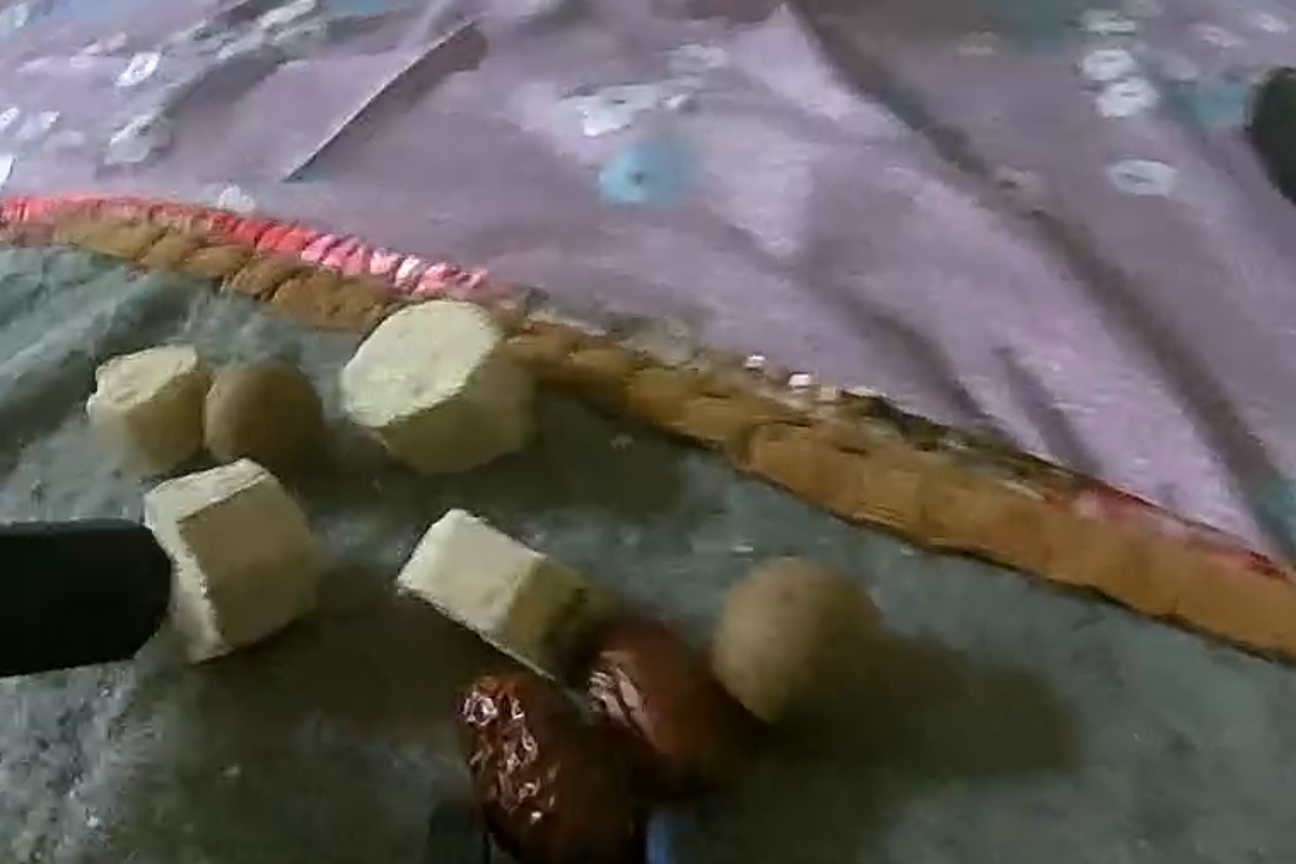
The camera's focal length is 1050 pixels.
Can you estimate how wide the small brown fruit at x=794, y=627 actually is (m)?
0.02 m
